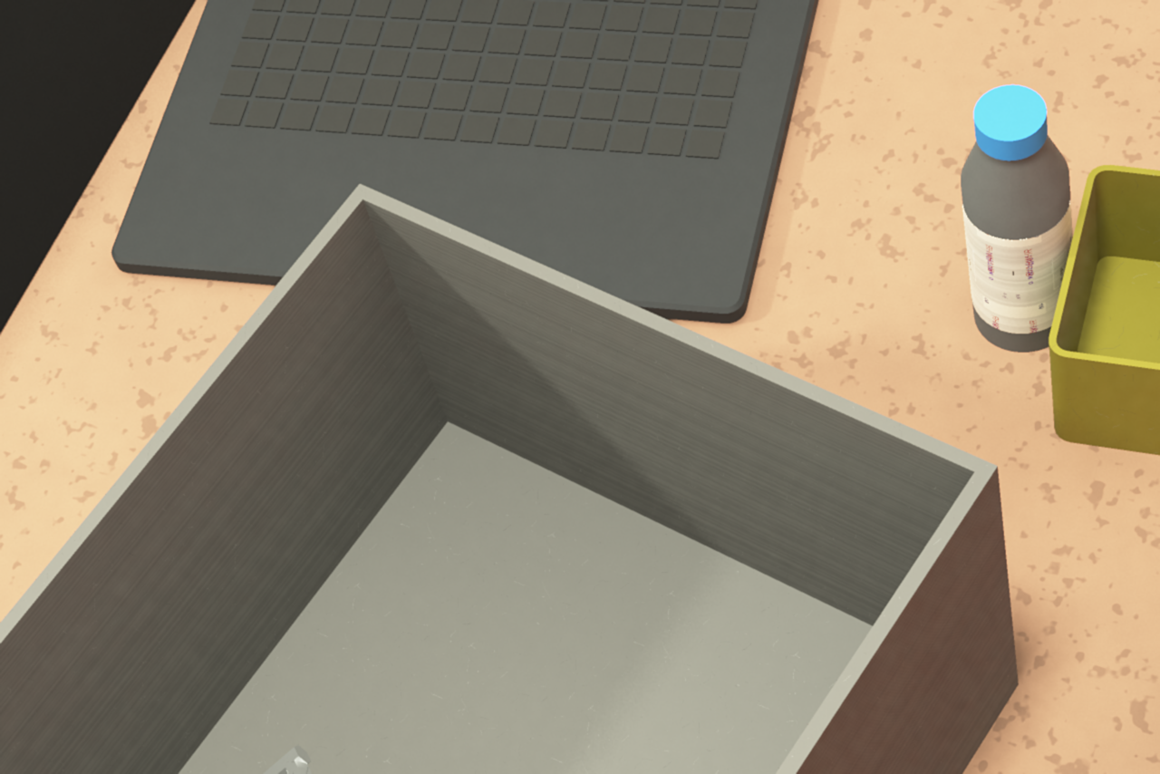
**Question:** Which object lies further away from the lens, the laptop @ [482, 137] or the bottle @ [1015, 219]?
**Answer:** the laptop

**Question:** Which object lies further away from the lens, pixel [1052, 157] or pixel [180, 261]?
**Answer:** pixel [180, 261]

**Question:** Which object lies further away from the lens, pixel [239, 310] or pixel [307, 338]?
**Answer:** pixel [239, 310]

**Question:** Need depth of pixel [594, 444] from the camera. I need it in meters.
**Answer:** 1.21 m

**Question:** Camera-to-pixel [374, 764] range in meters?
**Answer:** 1.20 m

